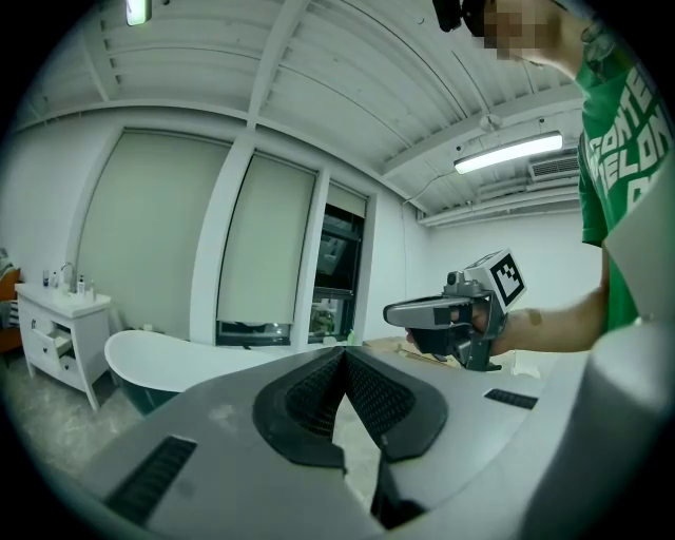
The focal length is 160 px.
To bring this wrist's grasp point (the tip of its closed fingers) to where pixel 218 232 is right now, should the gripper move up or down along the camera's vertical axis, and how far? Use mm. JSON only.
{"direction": "up", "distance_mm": 376}

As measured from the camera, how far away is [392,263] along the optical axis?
220.1cm

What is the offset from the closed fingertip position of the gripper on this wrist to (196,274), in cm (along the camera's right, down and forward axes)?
(-118.3, -1.9, 93.1)

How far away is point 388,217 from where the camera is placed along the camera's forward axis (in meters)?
2.19

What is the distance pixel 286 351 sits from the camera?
1.54 metres

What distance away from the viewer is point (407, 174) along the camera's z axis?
1.93m

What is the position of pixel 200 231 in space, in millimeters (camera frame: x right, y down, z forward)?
(-1289, -360, 1172)

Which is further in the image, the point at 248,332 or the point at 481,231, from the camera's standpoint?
the point at 481,231

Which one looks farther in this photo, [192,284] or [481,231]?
[481,231]

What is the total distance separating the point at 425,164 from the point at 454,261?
5.299 feet

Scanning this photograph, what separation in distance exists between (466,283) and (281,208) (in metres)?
1.76

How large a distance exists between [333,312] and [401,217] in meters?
1.76

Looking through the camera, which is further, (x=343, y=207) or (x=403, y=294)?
(x=403, y=294)

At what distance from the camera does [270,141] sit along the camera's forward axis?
131.8 centimetres

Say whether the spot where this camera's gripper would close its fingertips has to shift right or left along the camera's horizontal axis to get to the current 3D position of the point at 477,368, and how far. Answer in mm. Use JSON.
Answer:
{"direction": "right", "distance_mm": 170}

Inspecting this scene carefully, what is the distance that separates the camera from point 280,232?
1.58m

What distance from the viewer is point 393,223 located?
2.25 meters

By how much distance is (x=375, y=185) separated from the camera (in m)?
2.07

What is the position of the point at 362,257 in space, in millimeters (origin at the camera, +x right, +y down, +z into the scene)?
(289, -172, 2145)

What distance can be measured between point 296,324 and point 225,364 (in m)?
0.77

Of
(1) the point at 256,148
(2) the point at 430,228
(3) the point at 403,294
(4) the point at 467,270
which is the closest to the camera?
(4) the point at 467,270

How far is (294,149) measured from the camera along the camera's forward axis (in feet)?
4.77

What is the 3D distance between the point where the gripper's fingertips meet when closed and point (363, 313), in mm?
1943

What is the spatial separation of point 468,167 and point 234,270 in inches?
100.20

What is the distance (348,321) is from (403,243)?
143.2 centimetres

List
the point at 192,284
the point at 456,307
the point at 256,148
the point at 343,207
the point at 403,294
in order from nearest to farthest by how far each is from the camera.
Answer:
the point at 456,307
the point at 192,284
the point at 256,148
the point at 343,207
the point at 403,294

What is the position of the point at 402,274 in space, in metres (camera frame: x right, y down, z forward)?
(0.920, 0.064, 2.305)
